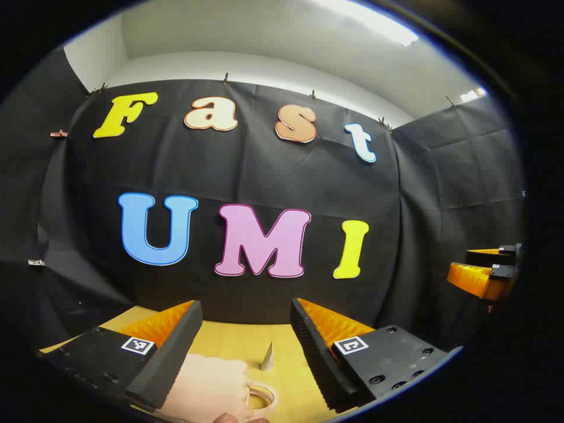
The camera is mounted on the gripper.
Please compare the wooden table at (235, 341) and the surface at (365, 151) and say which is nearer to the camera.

The wooden table at (235, 341), I think.

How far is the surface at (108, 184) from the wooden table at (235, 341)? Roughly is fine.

Straight line: 93 centimetres.

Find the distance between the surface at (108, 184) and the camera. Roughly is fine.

Roughly 55 centimetres.

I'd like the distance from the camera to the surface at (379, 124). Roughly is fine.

95 centimetres, roughly.

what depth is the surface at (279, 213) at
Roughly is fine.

Around 73 centimetres.

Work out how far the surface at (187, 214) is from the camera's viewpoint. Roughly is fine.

63 centimetres.

